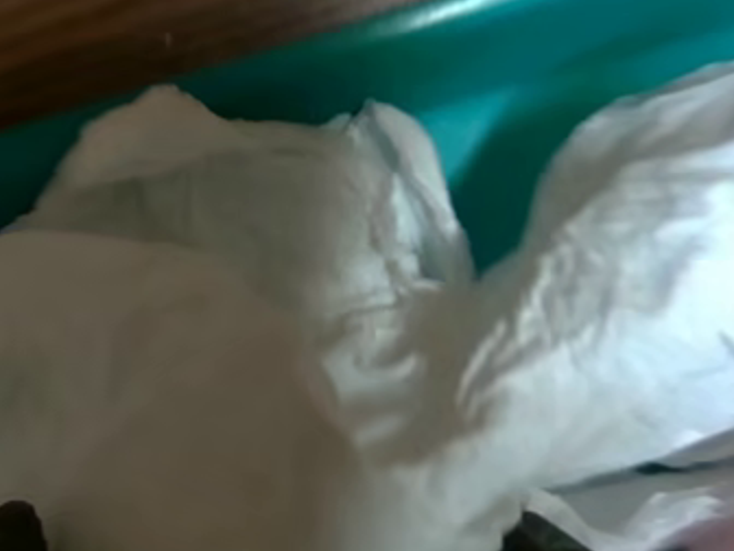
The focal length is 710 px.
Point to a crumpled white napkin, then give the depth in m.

[293, 350], 0.092 metres

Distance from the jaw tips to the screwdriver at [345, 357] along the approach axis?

I'd need a view that shows the screwdriver, and this one doesn't.

